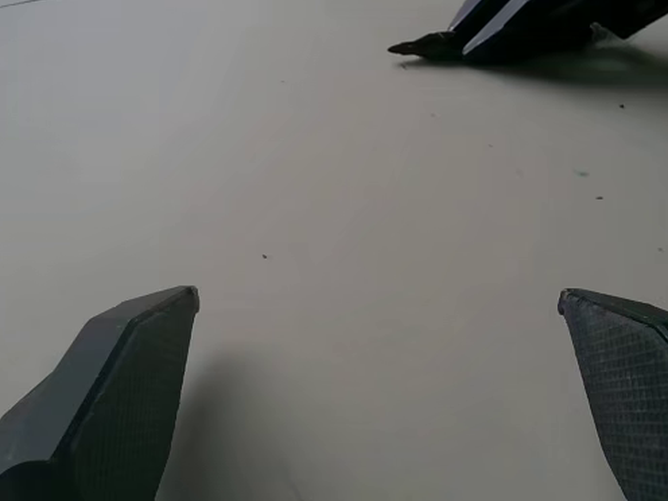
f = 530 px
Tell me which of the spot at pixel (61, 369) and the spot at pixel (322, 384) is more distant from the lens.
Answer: The spot at pixel (322, 384) is the more distant one.
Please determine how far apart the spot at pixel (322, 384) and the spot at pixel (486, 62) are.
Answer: Roughly 15.7 cm in a straight line.
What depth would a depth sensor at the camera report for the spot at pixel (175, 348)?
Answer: It's roughly 9.0 cm from the lens.
